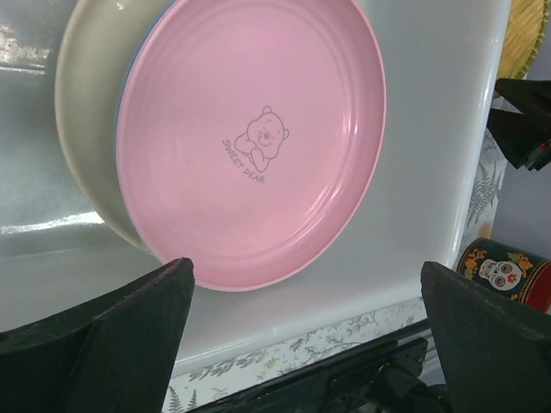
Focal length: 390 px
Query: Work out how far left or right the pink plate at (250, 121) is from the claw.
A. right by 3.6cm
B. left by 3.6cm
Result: B
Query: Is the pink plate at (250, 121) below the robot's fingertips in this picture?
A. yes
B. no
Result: B
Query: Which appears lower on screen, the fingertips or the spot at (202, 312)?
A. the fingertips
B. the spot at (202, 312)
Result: B
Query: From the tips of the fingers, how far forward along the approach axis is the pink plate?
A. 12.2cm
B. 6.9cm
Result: A
